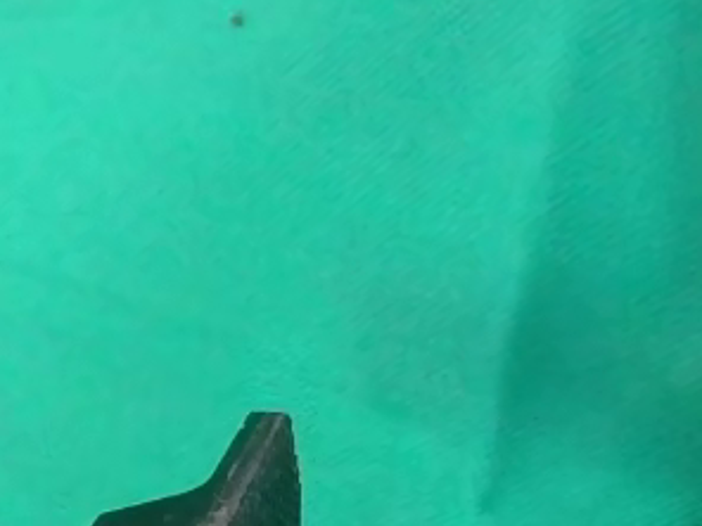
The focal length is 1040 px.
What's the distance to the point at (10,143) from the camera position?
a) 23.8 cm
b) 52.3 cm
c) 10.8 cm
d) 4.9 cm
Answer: a
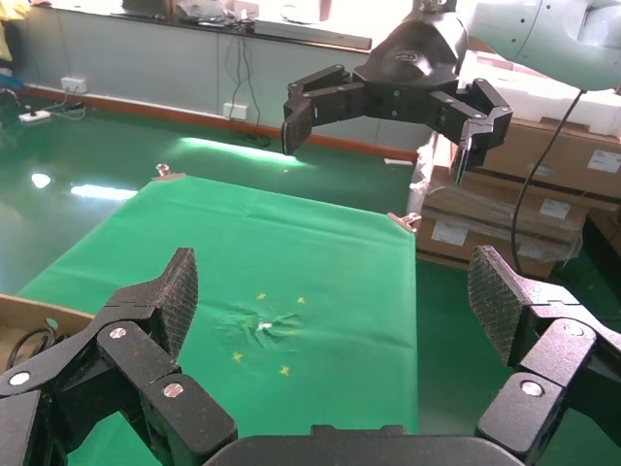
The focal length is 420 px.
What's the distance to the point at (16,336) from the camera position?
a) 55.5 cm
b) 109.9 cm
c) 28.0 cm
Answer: a
